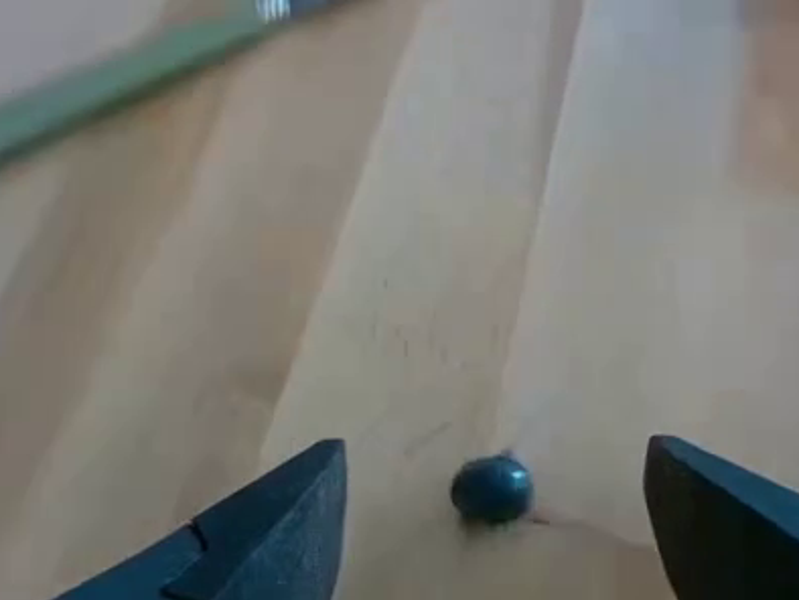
Determine whether the small dark berry is narrower than 0.03m. Answer yes or no.
Answer:
Yes.
